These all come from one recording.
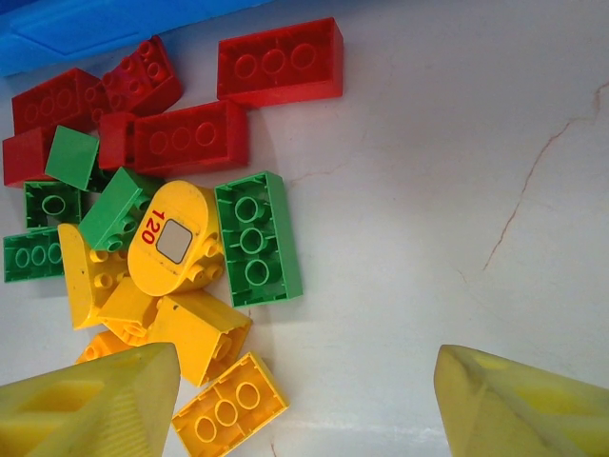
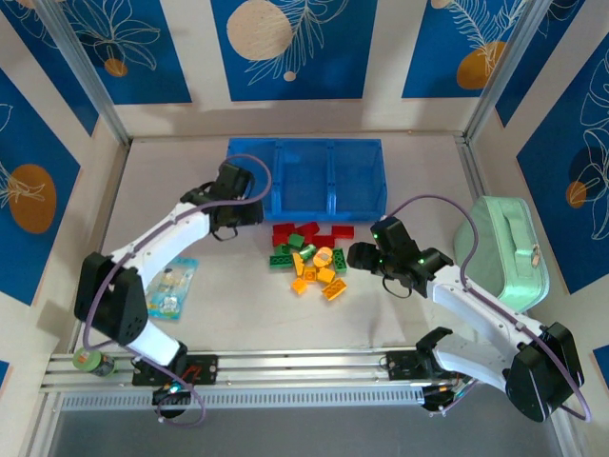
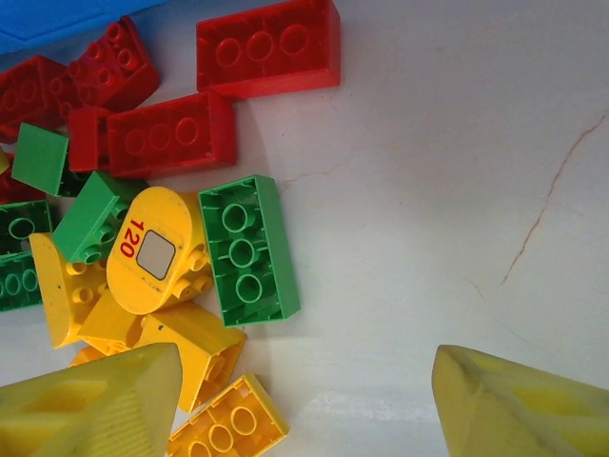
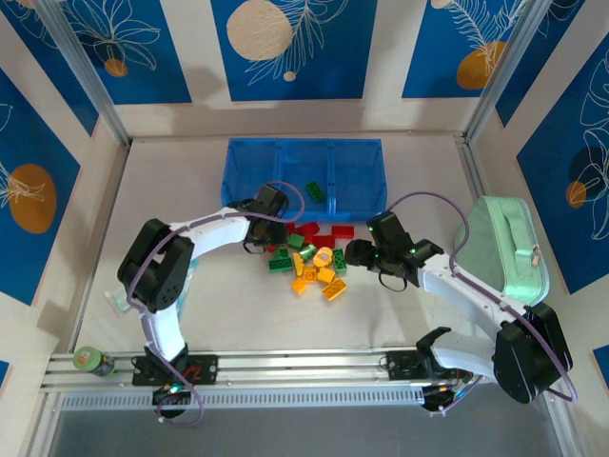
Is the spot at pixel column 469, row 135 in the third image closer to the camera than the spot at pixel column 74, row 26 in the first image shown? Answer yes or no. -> Yes.
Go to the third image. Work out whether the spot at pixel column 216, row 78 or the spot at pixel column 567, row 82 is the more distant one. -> The spot at pixel column 216, row 78.
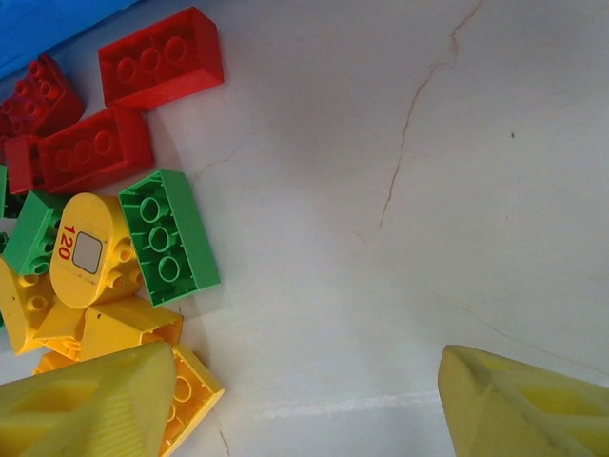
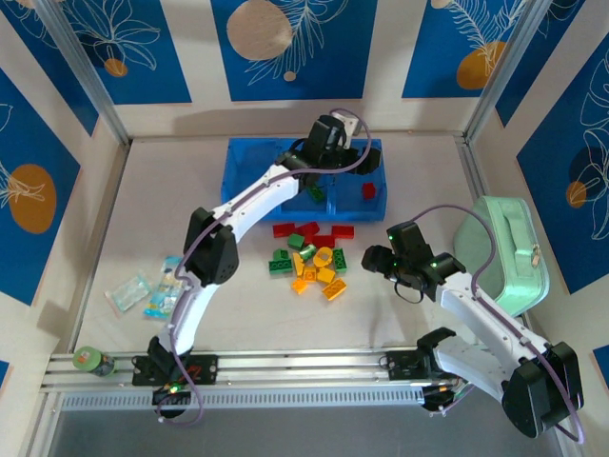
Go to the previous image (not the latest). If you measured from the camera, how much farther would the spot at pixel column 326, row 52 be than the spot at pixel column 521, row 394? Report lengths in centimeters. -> 11 cm.
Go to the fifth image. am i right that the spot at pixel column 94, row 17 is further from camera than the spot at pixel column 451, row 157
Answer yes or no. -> Yes.
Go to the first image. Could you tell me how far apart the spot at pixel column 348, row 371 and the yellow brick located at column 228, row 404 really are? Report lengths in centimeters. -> 6 cm.
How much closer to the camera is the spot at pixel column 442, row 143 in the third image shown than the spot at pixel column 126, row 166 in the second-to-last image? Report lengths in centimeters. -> 4 cm.
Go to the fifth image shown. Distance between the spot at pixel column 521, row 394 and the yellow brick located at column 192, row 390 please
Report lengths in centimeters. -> 16 cm.
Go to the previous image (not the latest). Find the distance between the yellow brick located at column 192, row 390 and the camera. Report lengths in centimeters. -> 18 cm.
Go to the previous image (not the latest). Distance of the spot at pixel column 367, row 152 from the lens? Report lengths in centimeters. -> 17 cm.
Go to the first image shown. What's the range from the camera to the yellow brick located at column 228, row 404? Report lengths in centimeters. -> 19 cm.
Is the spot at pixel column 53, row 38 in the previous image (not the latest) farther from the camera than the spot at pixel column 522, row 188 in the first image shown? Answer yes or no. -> Yes.
